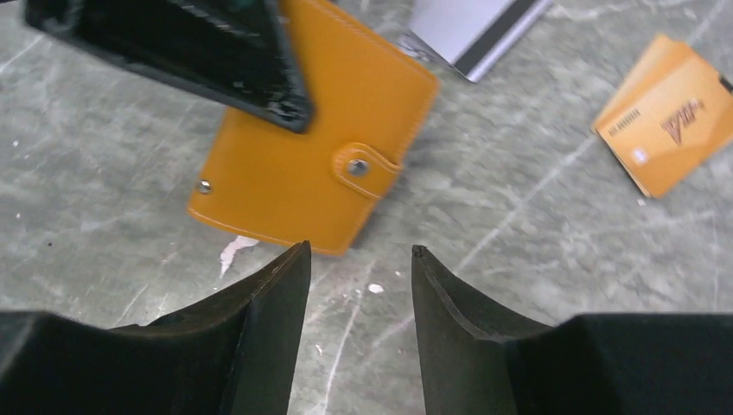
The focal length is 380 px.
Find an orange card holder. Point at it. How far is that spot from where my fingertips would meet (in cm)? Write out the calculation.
Where the fingertips would meet: pixel (358, 253), depth ≈ 14.9 cm
Orange card holder: pixel (296, 188), depth ≈ 17.0 cm
Forward = object depth − fingertip depth = 17.0 − 14.9 = 2.1 cm
Right of the fingertips ≈ -2.9 cm
Down from the fingertips ≈ -2.7 cm
Straight-line distance = √(forward² + right² + down²) = √(2.1² + (-2.9)² + (-2.7)²) = 4.5 cm
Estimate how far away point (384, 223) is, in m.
0.22
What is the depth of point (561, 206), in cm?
22.8
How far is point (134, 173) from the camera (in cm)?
22.4
